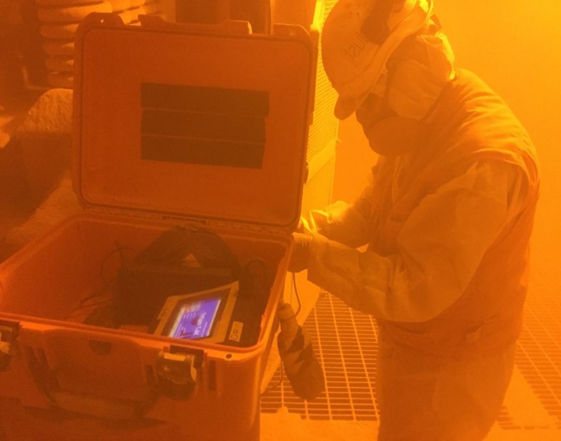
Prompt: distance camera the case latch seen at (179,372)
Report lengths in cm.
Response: 132.2 cm.

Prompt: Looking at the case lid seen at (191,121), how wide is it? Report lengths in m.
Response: 0.539 m.

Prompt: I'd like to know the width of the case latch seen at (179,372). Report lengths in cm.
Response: 7.8 cm.

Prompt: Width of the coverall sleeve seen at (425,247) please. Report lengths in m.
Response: 0.199 m.

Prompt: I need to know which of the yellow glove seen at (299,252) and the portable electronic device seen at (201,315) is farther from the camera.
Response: The yellow glove.

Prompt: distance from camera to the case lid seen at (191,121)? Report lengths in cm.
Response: 173.1 cm.

